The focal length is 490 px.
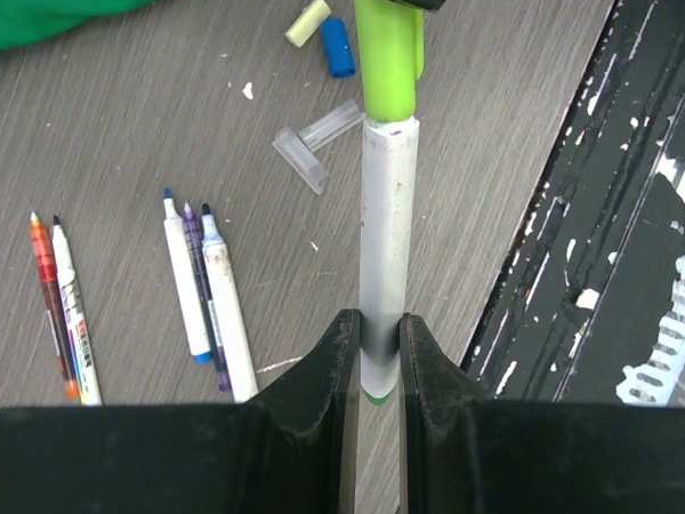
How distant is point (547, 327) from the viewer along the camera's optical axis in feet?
0.990

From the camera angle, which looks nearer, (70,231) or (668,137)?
(668,137)

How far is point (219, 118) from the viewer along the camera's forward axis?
319 mm

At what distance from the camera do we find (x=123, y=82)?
32.5cm

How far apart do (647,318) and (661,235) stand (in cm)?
5.2

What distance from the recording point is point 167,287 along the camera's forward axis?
1.067ft

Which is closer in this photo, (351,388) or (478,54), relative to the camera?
(351,388)

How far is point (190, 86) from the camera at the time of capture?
32.1 cm

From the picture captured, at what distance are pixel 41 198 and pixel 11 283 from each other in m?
0.059

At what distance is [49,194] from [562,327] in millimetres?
338

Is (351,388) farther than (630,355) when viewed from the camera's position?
No

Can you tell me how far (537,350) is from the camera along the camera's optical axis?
0.302 metres

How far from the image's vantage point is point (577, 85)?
0.298 meters

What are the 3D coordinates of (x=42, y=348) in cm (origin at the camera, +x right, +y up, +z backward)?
(-19.4, -6.0, -33.4)

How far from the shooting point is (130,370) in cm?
32.9

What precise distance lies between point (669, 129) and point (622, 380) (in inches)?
6.31

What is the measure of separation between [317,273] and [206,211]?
79 mm

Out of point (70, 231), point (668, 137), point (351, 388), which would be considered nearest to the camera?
point (351, 388)

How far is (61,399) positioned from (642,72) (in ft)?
1.398

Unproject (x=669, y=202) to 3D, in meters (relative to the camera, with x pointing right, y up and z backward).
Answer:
(0.203, 0.034, -0.290)

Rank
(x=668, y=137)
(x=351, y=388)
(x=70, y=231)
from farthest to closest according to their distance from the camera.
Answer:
(x=70, y=231) → (x=668, y=137) → (x=351, y=388)

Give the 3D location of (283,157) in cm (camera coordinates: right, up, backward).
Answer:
(-3.6, 6.3, -31.6)

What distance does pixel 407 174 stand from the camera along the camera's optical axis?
11.0 cm
